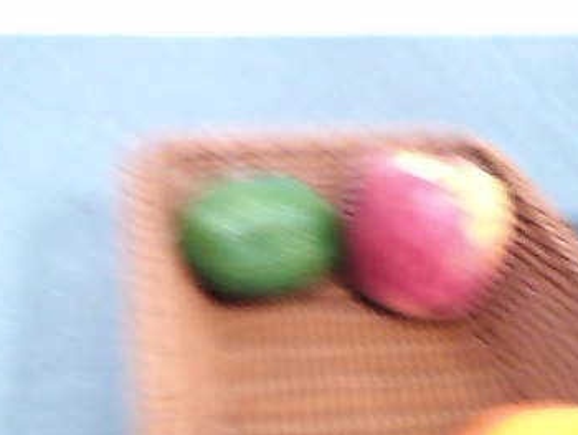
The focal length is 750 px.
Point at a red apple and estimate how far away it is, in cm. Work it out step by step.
Position in the image: (431, 219)
Endpoints: (347, 225), (506, 245)
Apparent size = √((506 - 347)² + (245 - 225)²) = 160 px
Real size ≈ 7.1 cm
Distance from the camera = focal length × real size / apparent size = 750 × 7.1 / 160 = 33.3 cm
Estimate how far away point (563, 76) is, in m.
0.640
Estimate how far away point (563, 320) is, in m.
0.318
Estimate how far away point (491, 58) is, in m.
0.663
